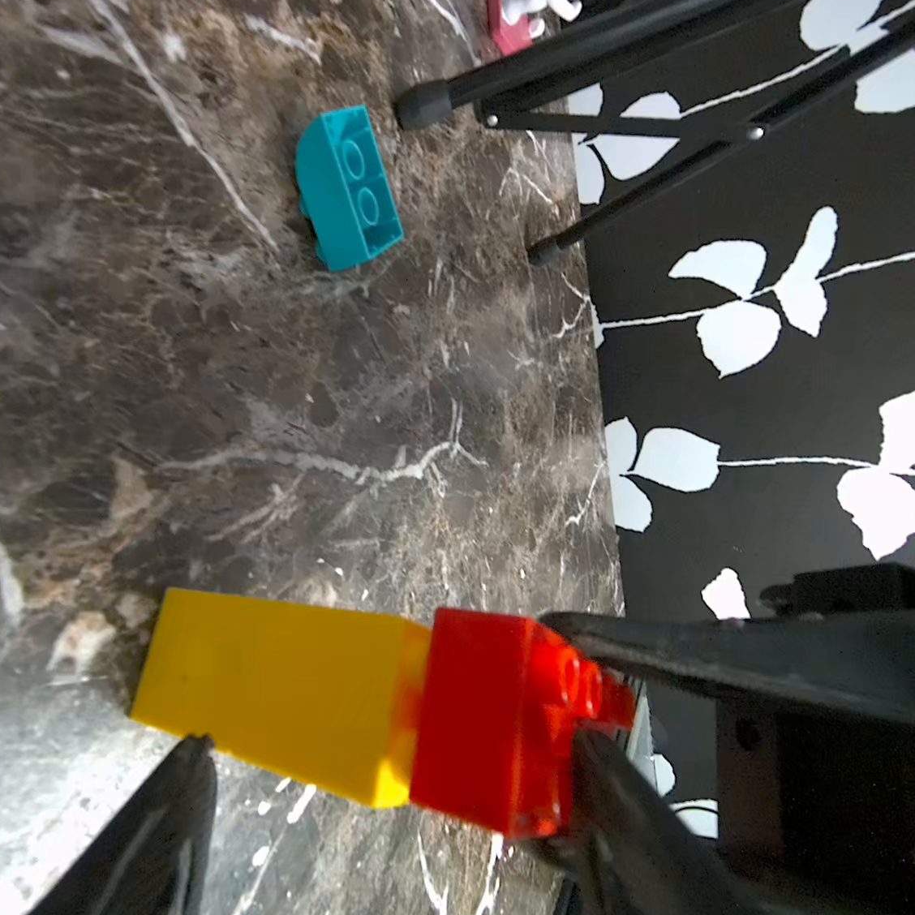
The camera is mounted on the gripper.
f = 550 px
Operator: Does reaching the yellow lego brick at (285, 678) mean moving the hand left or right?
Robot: Left.
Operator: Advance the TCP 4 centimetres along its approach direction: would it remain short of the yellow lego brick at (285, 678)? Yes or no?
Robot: No.
